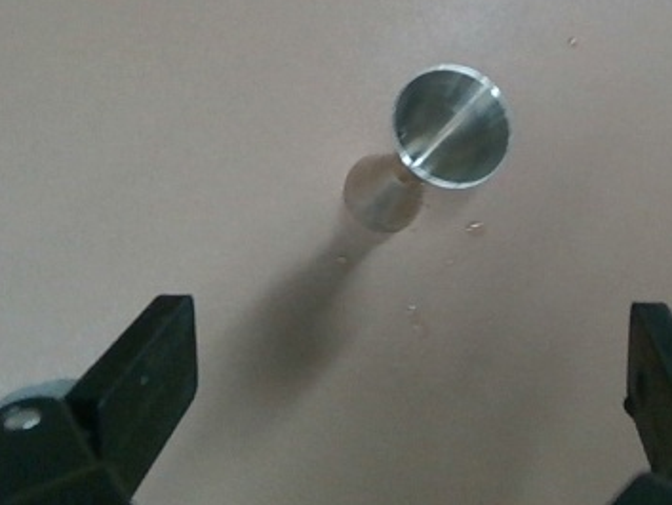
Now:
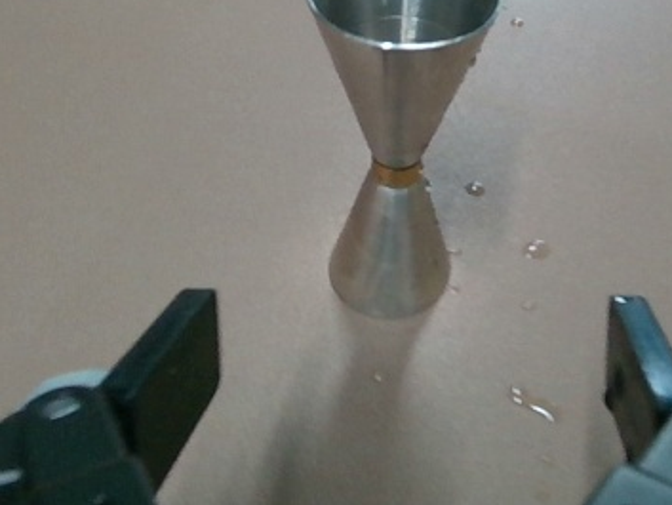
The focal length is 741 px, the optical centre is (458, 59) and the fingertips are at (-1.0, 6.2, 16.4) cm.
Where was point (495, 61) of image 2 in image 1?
[541, 70]
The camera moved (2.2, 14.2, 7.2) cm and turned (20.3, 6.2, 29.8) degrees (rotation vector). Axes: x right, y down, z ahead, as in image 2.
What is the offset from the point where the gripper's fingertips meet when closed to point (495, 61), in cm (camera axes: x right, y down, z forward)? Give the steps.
Same point in image 1: (541, 70)
Lens distortion: small
Corrected for the turn = (541, 70) rotated by (-20.3, -6.2, -29.8) degrees = (530, 307)
Disparity in y = 307 − 61 = 246 px
Pixels from centre = 307 − 59 = 248 px
Depth = (focal length × move down − pixels from centre × move ahead) ÷ disparity = (741 × 14.2 − 248 × 7.2) ÷ 246 = (10522.2 − 1785.6) ÷ 246 = 8736.6 ÷ 246 = 35.5 cm
Right of the camera = (x − centre x) × depth ÷ focal length = (495 − 458) × 35.5 ÷ 741 = 1.8 cm
Down from the camera = (y − centre y) × depth ÷ focal length = (61 − 59) × 35.5 ÷ 741 = 0.1 cm
From the fingertips = (right, down, depth) − fingertips = (1.8, 0.1, 35.5) − (-1.0, 6.2, 16.4) = (2.8, -6.1, 19.1) cm
Would the fingertips close on that exact spot? no
